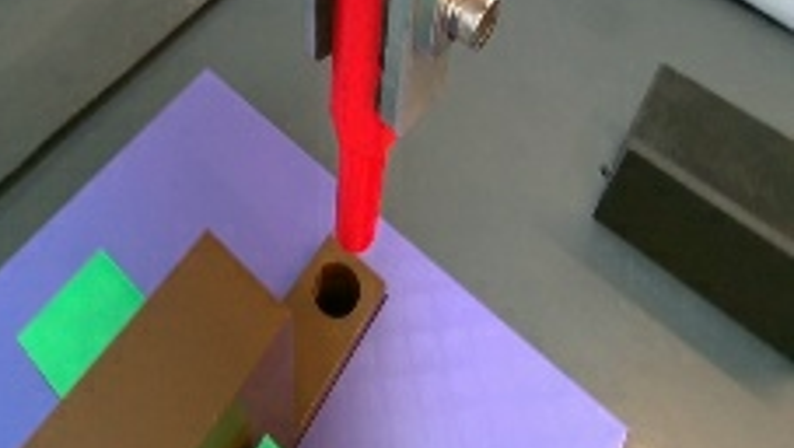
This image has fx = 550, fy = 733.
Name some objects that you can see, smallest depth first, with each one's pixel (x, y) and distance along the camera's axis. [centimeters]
1. green block: [85, 316]; 16.0 cm
2. brown block: [334, 302]; 24.5 cm
3. black rectangular block: [697, 183]; 27.9 cm

